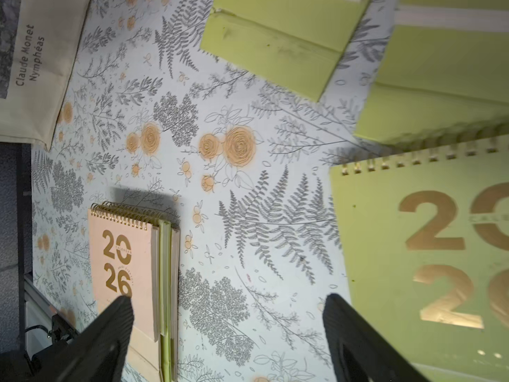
Query: The lone green calendar at [452, 253]: still ahead of the fingertips after they advance 1 inch in the direction they face?
Result: yes
Query: Figure out whether the lone green calendar at [452, 253] lies left or right of the hand. Tell me briefly.
Result: Right, I think.
